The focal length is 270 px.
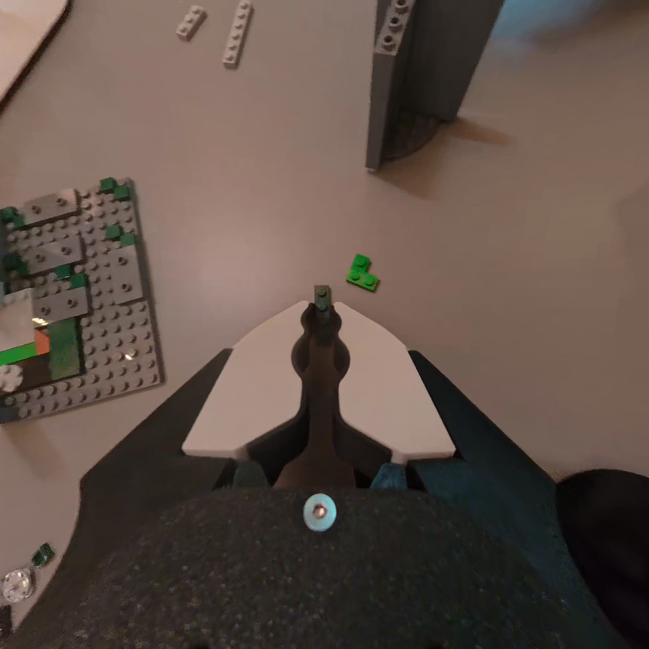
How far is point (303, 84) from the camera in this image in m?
0.171

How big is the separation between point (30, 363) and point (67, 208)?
9.3cm

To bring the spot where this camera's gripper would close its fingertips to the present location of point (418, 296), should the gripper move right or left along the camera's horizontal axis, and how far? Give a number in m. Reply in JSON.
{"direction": "right", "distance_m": 0.051}

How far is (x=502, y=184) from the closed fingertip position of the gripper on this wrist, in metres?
0.120

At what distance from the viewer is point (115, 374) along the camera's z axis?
0.148 metres

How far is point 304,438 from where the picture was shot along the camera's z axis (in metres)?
0.077

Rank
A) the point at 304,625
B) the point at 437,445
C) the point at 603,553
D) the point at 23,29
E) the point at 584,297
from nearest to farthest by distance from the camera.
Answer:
1. the point at 304,625
2. the point at 437,445
3. the point at 603,553
4. the point at 584,297
5. the point at 23,29

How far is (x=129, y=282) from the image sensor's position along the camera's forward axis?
0.152 m

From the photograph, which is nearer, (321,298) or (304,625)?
(304,625)

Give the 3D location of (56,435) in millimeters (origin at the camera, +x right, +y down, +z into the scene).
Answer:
(-147, 61, 149)

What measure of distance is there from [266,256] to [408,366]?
10.4cm

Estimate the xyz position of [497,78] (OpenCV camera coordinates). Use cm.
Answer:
(10.2, -14.5, 16.0)

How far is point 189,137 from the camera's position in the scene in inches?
6.76

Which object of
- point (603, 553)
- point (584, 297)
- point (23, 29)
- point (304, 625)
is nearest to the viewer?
point (304, 625)

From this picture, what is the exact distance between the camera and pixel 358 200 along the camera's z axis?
15.6 centimetres

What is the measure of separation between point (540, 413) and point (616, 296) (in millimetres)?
71

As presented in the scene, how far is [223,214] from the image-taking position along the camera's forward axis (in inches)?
6.37

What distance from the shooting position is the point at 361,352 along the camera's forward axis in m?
0.094

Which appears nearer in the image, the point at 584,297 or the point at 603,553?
the point at 603,553

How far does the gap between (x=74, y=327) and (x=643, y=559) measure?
27.7 centimetres

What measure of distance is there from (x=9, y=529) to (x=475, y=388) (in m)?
0.252

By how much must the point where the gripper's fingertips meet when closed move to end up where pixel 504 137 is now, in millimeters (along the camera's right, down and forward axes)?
(103, -97, 10)

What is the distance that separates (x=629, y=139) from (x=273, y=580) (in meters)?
0.246

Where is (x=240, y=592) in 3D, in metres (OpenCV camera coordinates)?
(-0.012, 0.039, 0.040)

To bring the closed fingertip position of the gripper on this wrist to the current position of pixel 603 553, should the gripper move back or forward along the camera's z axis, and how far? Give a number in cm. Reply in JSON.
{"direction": "back", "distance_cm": 4.0}

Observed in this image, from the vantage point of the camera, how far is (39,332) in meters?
0.152

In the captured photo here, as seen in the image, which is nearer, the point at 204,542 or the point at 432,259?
the point at 204,542
